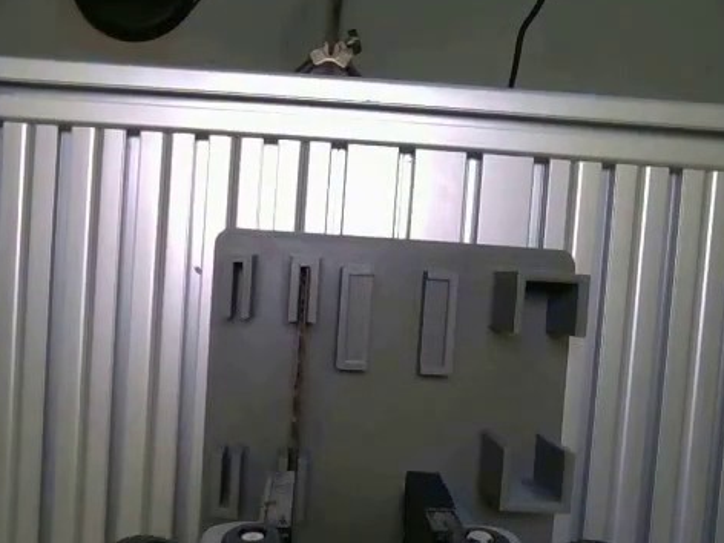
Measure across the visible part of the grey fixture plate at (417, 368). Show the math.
Physical size ≈ 20.4 cm
Edge pixels: (206, 412), (558, 434)
Size in the image = sqrt((558 - 206)^2 + (434 - 412)^2) = 353 px
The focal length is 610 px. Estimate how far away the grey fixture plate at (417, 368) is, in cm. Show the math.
Depth = focal length * physical size / size in the image = 610 * 20.4 / 353 = 35.3 cm
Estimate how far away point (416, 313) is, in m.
0.344
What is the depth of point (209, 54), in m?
1.131
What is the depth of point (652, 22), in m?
1.142
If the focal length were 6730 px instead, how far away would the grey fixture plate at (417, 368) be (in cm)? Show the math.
Depth = focal length * physical size / size in the image = 6730 * 20.4 / 353 = 388.9 cm
